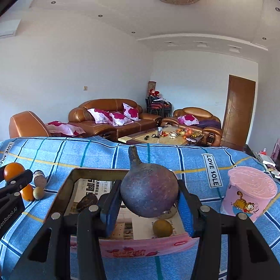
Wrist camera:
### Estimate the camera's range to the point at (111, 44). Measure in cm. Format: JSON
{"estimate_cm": 257.8}

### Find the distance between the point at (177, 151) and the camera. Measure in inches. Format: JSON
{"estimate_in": 12.5}

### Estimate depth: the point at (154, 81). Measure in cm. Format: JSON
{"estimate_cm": 421.7}

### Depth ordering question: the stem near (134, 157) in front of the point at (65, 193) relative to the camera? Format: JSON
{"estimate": true}

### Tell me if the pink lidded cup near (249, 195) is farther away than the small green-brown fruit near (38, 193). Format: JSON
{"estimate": false}

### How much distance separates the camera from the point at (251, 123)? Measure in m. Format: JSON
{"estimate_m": 2.868}

